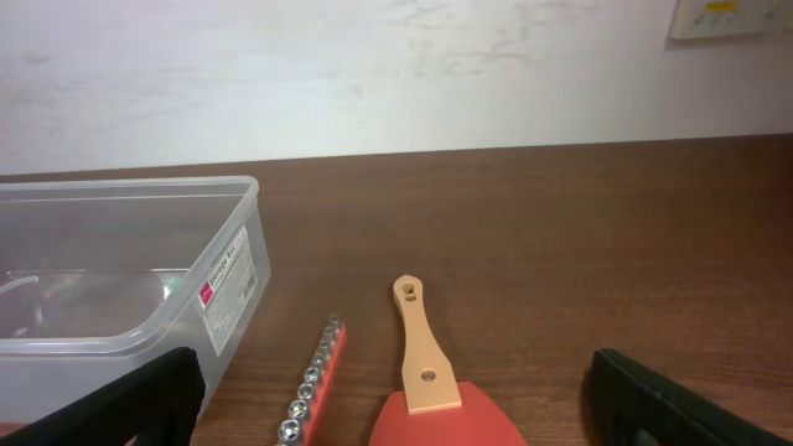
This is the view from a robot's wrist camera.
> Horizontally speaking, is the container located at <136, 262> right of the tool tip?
no
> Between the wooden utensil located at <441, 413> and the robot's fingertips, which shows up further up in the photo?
the robot's fingertips
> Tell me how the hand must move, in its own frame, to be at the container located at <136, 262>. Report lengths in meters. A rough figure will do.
0.26 left, 0.13 down, 0.27 forward
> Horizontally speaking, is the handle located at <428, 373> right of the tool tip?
yes
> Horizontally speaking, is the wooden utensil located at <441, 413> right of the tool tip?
yes
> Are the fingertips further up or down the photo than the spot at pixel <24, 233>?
down
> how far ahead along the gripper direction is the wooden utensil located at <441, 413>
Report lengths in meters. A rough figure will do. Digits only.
0.11
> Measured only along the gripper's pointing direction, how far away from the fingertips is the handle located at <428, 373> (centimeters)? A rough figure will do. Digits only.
14
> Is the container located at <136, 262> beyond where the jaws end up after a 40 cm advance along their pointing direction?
no
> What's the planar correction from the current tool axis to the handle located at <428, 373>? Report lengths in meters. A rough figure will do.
0.02 right, 0.14 down
